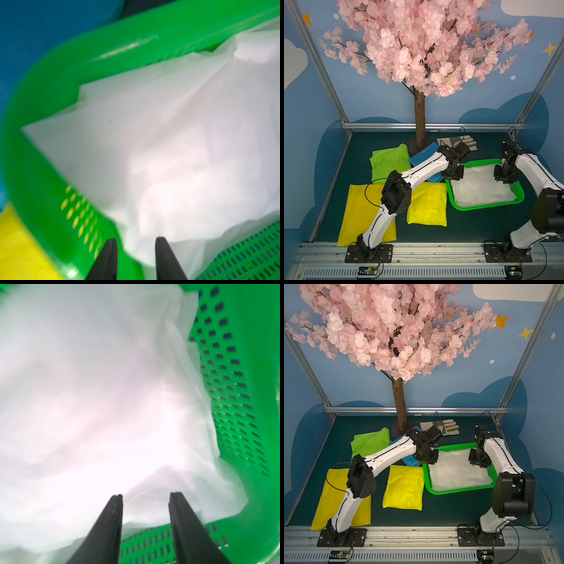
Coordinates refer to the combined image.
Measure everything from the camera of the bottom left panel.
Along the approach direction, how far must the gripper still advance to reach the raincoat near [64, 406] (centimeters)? approx. 6.5 centimeters
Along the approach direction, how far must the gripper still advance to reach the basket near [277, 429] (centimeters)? approx. 2.3 centimeters
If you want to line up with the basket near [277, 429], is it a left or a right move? right
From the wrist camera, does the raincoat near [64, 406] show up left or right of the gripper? left
